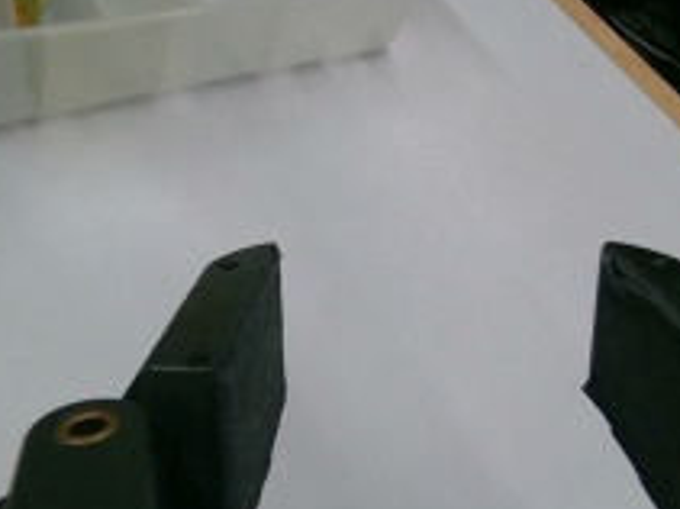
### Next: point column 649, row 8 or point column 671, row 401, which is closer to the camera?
point column 671, row 401

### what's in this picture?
two dark gripper jaws over a plain white surface, with part of a pale bin at the top left and a light brown edge at the top right.

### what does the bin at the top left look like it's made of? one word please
plastic

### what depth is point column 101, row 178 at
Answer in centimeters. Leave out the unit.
26.1

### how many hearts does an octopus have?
an octopus has three hearts.

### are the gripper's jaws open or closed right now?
wide open

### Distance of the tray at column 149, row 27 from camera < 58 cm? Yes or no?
Yes.

